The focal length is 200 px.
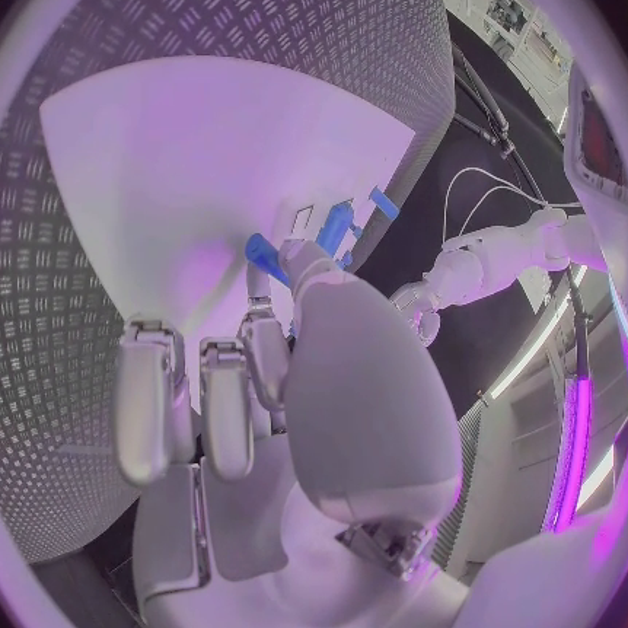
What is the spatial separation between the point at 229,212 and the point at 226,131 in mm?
36

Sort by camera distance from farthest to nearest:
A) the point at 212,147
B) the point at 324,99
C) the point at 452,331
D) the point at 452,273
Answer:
the point at 452,331, the point at 452,273, the point at 324,99, the point at 212,147

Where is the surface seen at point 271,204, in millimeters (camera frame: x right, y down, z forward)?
(-27, -56, 117)

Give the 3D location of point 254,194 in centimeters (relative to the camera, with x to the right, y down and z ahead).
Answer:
(-3.3, -5.4, 9.9)

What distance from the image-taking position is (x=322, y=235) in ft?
0.512

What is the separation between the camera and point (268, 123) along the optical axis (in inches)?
2.96

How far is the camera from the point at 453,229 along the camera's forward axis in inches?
24.83

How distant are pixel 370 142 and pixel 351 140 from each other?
0.132 ft

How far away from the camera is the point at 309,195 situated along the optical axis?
0.142 metres

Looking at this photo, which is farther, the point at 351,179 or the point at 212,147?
the point at 351,179

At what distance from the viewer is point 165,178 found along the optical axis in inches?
2.12

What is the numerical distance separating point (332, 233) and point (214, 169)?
0.334 ft

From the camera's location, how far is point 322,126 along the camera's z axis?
0.335 ft

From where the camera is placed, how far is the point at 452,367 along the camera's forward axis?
0.977 meters

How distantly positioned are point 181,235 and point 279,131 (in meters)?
0.064

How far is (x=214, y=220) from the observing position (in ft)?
0.291

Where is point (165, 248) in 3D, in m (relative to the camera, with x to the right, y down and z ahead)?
(-0.068, -0.024, 0.072)

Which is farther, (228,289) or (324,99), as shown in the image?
(228,289)

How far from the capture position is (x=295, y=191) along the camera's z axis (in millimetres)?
126

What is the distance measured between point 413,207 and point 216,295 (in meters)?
0.794

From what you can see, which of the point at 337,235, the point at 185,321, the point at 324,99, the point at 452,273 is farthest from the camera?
the point at 452,273

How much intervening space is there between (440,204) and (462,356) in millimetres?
721

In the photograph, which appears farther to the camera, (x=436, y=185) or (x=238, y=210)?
(x=436, y=185)
